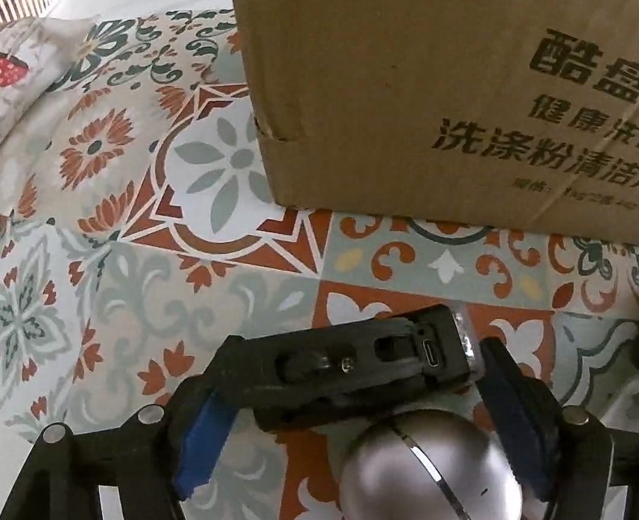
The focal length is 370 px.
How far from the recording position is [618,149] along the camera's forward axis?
0.079m

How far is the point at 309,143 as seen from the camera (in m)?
0.105

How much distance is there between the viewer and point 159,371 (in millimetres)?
123

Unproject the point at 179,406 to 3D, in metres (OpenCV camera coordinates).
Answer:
(-0.036, 0.036, 0.083)

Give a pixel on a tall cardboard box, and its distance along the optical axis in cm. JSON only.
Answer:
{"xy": [486, 48], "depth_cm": 6.4}

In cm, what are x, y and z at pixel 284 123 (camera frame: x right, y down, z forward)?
(-1.0, -3.8, 9.7)

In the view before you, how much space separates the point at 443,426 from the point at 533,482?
32 mm

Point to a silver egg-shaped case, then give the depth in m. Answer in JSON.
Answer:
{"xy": [429, 493], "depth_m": 0.078}

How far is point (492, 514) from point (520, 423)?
31 millimetres

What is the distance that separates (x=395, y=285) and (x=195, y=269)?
0.251ft

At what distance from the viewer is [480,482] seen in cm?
7.9

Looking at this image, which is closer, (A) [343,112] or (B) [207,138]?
(A) [343,112]

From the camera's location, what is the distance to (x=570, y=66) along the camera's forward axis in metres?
0.060

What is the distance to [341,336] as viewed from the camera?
0.087 m

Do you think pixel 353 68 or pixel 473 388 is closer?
pixel 353 68

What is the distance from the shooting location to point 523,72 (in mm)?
67

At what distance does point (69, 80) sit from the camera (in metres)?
0.201

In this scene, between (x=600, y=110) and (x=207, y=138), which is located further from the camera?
(x=207, y=138)

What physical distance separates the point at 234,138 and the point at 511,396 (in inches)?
6.02
